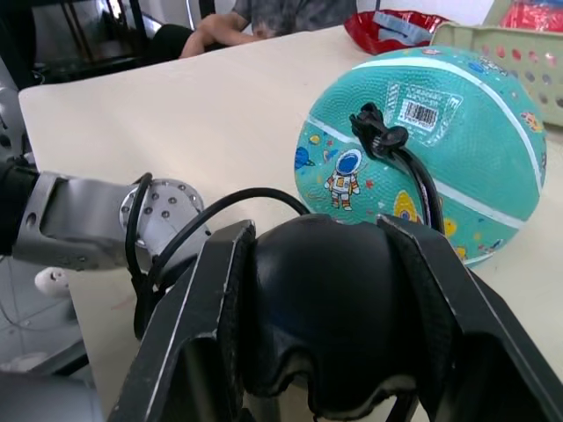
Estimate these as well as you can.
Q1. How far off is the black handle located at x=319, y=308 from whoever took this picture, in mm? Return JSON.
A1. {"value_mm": 68}

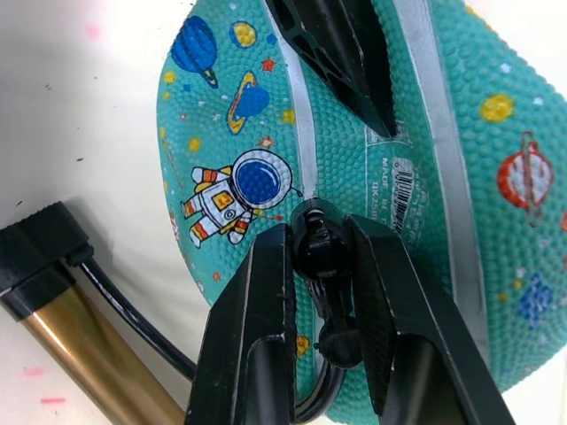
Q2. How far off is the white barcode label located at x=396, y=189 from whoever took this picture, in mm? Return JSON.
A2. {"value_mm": 99}

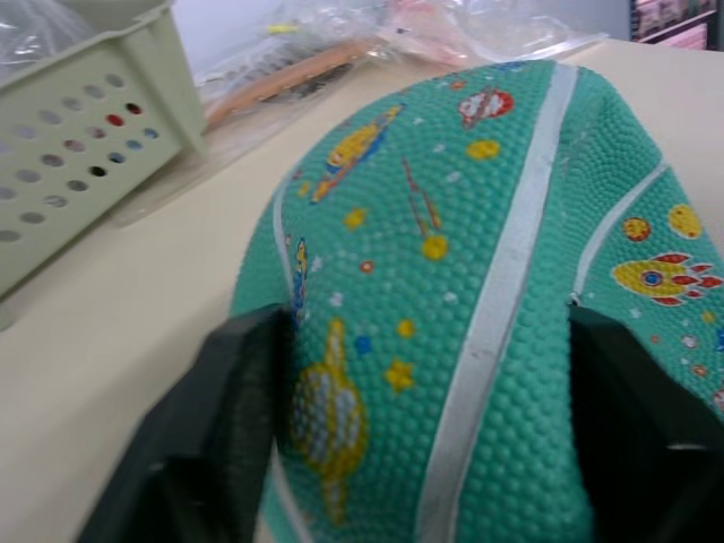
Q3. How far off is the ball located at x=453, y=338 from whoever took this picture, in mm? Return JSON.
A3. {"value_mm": 64}

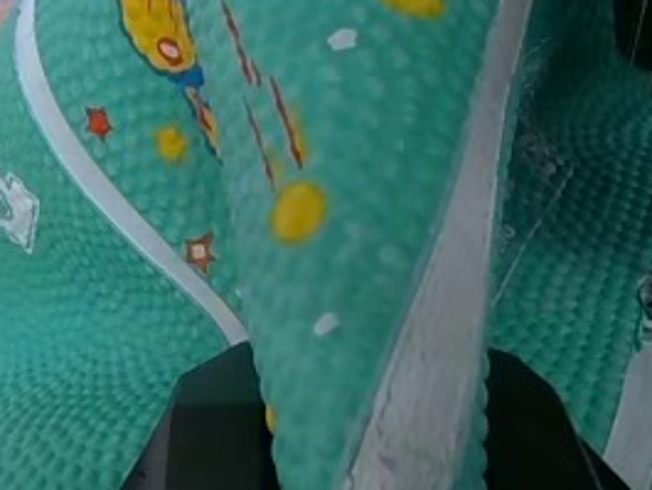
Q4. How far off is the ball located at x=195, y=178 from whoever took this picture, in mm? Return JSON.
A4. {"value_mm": 110}

